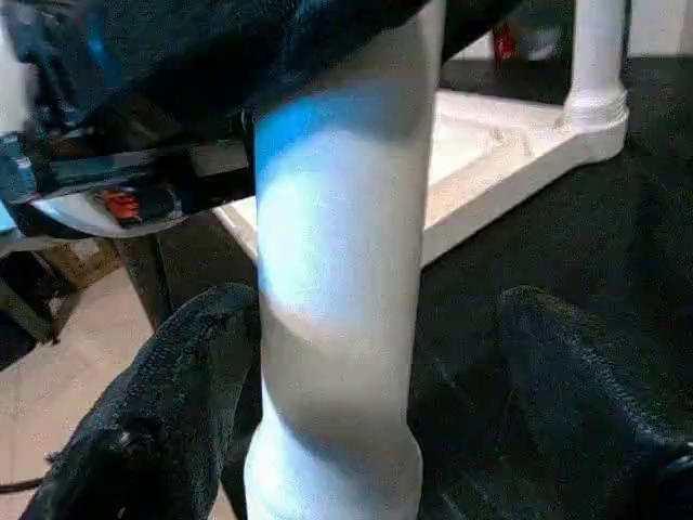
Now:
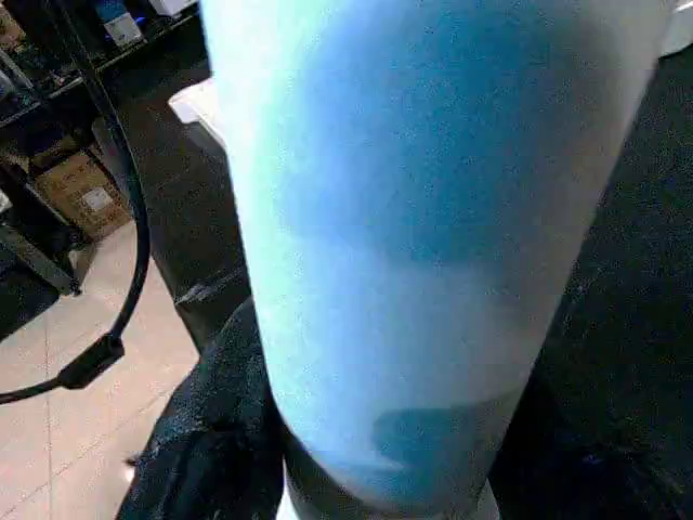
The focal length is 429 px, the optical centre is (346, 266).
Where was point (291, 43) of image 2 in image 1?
[301, 278]
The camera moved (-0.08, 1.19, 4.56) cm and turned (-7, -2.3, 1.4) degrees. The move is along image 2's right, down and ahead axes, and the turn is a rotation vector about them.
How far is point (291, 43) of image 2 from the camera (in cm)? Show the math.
Same point in image 1: (301, 278)
Lens distortion: small
Corrected for the turn = (301, 278) rotated by (7, 2.3, -1.4) degrees = (318, 226)
Disparity in y = 226 - 43 = 183 px
Pixels from centre = 226 - 266 = -40 px
Depth = (focal length * move down - pixels from centre * move ahead) / disparity = (429 * 1.19 - (-40) * 4.56) / 183 = (510.51 - (-182.4)) / 183 = 692.91 / 183 = 3.8 cm
